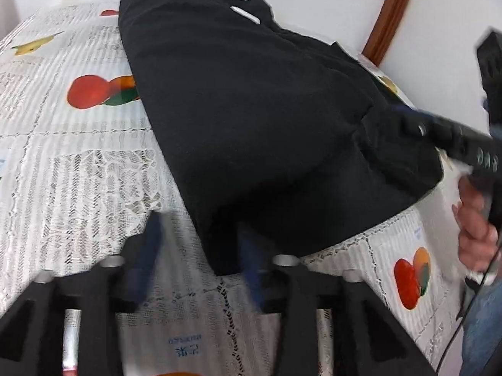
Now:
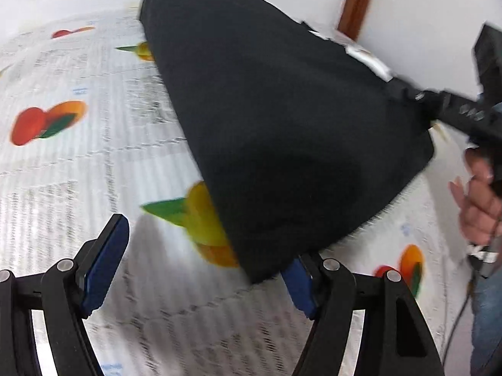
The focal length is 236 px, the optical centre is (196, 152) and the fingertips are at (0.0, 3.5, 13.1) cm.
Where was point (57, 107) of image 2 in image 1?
[121, 79]
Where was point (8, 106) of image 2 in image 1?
[61, 69]
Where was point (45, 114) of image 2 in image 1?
[108, 83]
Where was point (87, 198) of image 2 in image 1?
[163, 166]
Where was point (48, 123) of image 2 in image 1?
[113, 93]
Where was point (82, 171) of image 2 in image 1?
[154, 142]
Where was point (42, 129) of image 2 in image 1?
[106, 96]
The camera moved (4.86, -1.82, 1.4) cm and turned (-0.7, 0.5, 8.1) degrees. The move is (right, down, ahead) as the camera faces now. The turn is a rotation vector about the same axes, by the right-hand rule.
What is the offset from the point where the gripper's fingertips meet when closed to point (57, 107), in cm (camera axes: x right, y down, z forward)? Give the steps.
Match in image 1: (121, 79)
Lens distortion: too large to triangulate
Depth ≈ 19.2 cm
Right of the camera ≈ -13.1 cm
Down from the camera ≈ -4.3 cm
From the fingertips = (right, down, depth) - fingertips = (-13.1, -4.3, 19.2) - (0.0, 3.5, 13.1) = (-13.1, -7.8, 6.1) cm
If I closed now, would that point be between the fingertips? no
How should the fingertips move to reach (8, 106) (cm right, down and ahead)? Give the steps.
Match in image 1: (61, 69)
Lens distortion: too large to triangulate
Depth ≈ 19.1 cm
Right of the camera ≈ -20.3 cm
Down from the camera ≈ -5.1 cm
From the fingertips = (right, down, depth) - fingertips = (-20.3, -5.1, 19.1) - (0.0, 3.5, 13.1) = (-20.3, -8.6, 6.0) cm
If I closed now, would that point be between the fingertips? no
